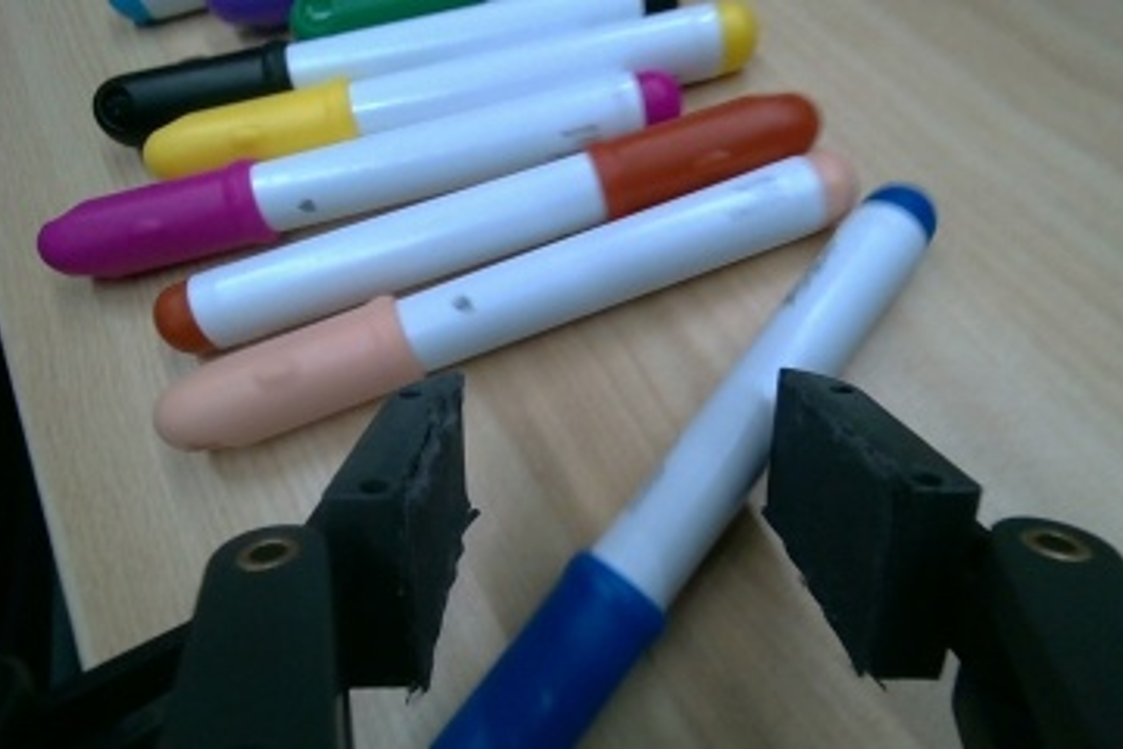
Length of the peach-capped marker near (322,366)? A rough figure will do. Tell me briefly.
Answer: Roughly 5 inches at its longest.
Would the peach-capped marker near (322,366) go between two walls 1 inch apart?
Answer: Yes
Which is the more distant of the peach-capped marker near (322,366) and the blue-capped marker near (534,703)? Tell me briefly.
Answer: Probably the peach-capped marker.
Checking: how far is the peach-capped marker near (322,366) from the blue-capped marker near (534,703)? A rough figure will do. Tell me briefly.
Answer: Just about 3 inches.
